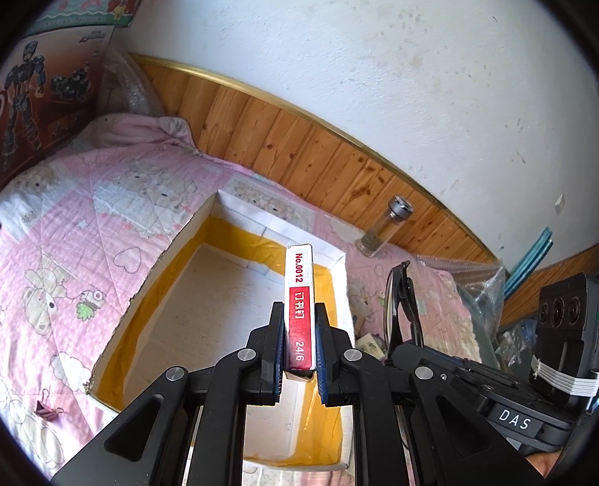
- what is distance of the spot at (274,112) to the camera
Answer in centimeters.
- approx. 53.7 centimeters
- what is distance of the spot at (275,331) to the camera
Answer in centimeters.
- approx. 9.2 centimeters
- what is distance of the spot at (381,373) to the camera
Answer in centimeters.
- approx. 6.6 centimeters
- what is distance of the spot at (323,171) to the camera
Answer in centimeters.
- approx. 64.1 centimeters
